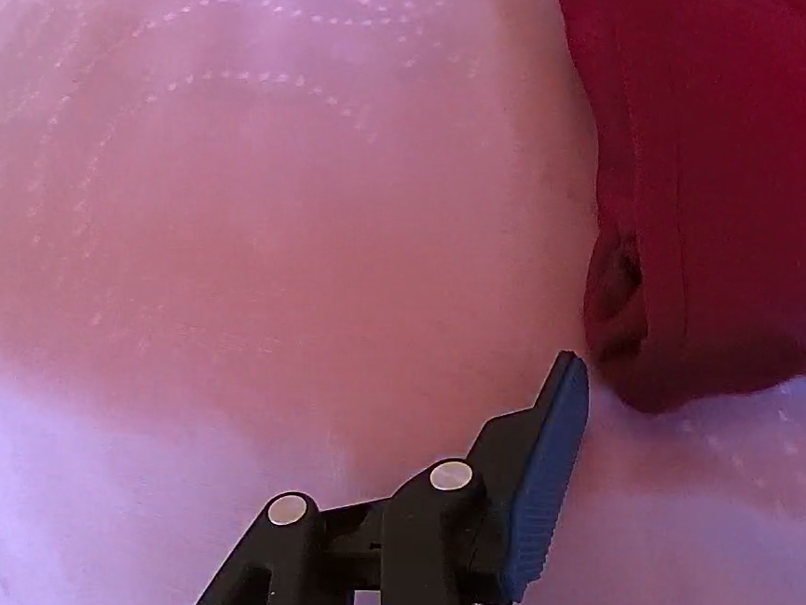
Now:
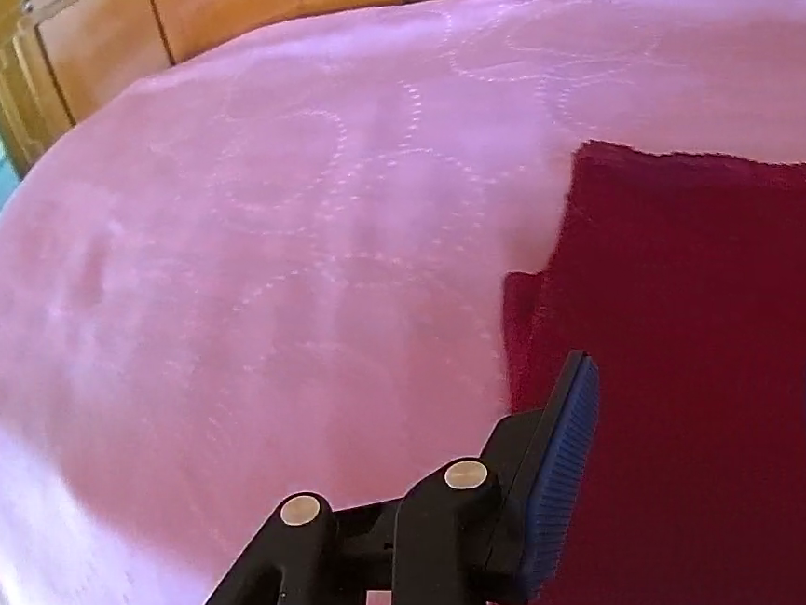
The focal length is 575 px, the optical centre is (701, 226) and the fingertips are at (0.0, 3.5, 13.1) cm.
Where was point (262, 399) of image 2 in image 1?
[177, 133]
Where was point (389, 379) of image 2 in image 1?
[363, 119]
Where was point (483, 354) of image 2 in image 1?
[484, 104]
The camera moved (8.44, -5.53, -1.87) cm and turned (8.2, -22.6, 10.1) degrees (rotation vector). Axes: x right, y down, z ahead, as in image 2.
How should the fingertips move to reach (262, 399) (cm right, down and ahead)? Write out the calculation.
Match in image 1: (177, 133)
Lens distortion: too large to triangulate
Estimated depth ≈ 17.9 cm
Right of the camera ≈ -18.3 cm
Down from the camera ≈ 7.2 cm
Offset = (right, down, depth) − fingertips = (-18.3, 7.2, 17.9) − (0.0, 3.5, 13.1) = (-18.3, 3.7, 4.8) cm
Would closing now pinch that exact spot? no
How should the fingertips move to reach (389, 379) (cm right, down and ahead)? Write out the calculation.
Match in image 1: (363, 119)
Lens distortion: large, but it has little effect on this depth
With the camera's turn undone = (363, 119) rotated by (-8.2, 22.6, -10.1) degrees = (618, 245)
Parallax in x = 618 − 389 = 229 px
Pixels from centre = 618 − 701 = -83 px
Depth = (focal length × move right − pixels from centre × move ahead) / parallax = (575 × 8.44 − (-83) × (-1.87)) / 229 = (4853 − 155.21) / 229 = 4697.79 / 229 = 20.5 cm
Right of the camera ≈ -12.9 cm
Down from the camera ≈ 6.3 cm
Offset = (right, down, depth) − fingertips = (-12.9, 6.3, 20.5) − (0.0, 3.5, 13.1) = (-12.9, 2.8, 7.4) cm
Would closing now pinch that exact spot? no
